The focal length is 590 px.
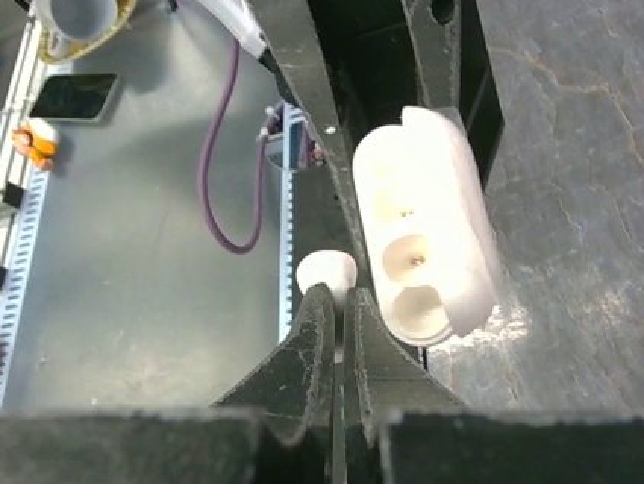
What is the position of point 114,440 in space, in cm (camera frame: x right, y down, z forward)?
(-1.2, 1.1, 3.5)

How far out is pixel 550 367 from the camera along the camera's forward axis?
0.416 metres

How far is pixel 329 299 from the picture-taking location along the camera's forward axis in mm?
137

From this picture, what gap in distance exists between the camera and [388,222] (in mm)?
175

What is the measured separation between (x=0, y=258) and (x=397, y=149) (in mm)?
703

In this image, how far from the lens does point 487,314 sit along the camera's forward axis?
0.151 m

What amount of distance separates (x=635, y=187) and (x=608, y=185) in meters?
0.019

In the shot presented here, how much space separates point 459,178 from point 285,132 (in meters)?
0.469

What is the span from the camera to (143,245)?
63.9 centimetres

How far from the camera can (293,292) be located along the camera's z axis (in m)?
0.533

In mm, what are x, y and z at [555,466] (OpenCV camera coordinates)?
(13, 12, 32)

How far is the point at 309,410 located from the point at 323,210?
47.0 centimetres

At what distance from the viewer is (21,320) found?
68.2cm

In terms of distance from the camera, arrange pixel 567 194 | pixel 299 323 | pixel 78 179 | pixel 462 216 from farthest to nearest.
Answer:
1. pixel 78 179
2. pixel 567 194
3. pixel 462 216
4. pixel 299 323

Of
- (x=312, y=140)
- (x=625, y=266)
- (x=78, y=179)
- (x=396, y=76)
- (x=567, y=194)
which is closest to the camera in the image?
(x=396, y=76)

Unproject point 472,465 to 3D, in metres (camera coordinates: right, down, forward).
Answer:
(0.008, 0.012, 0.033)

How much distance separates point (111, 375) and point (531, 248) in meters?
0.413

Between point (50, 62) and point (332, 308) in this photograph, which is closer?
point (332, 308)

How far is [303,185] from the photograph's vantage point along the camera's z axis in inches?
22.35

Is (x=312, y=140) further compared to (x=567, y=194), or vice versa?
(x=312, y=140)

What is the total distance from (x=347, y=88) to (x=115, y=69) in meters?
0.654

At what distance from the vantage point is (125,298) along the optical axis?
0.624 metres

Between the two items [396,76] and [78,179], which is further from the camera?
[78,179]
